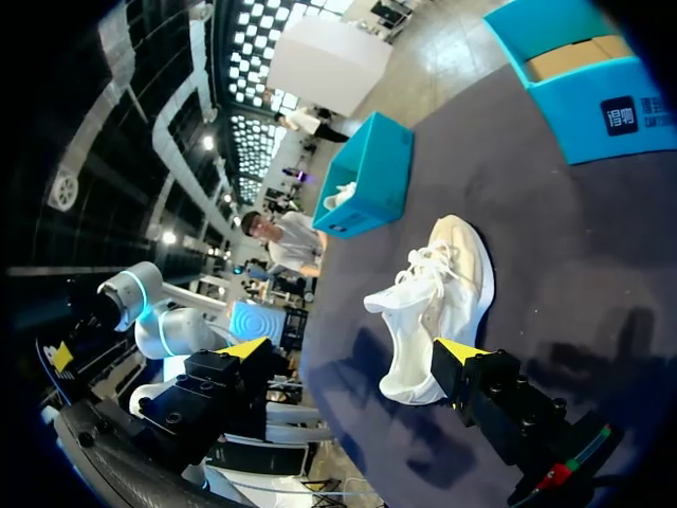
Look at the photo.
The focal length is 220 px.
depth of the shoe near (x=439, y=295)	24.4 centimetres.
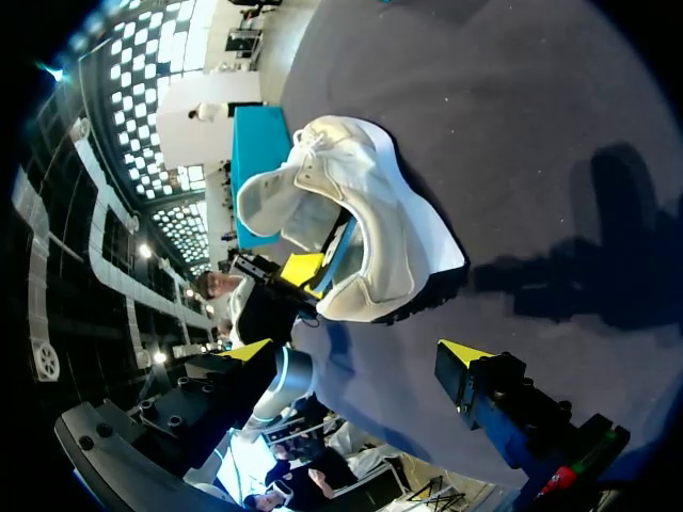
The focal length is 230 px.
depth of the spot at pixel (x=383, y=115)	22.2 centimetres.
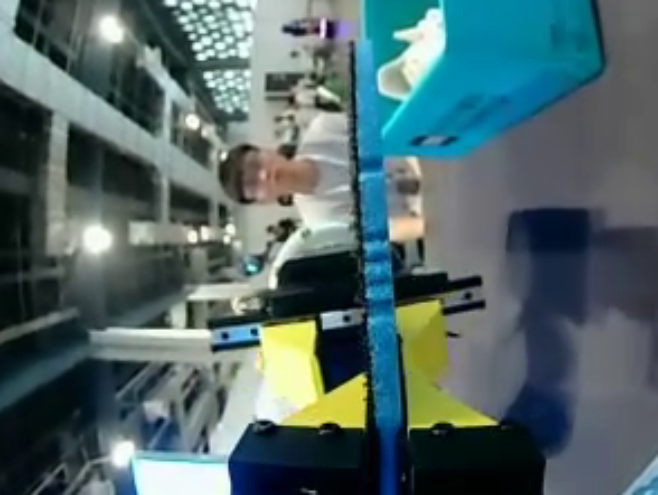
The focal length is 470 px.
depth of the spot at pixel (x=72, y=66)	568.0 centimetres.
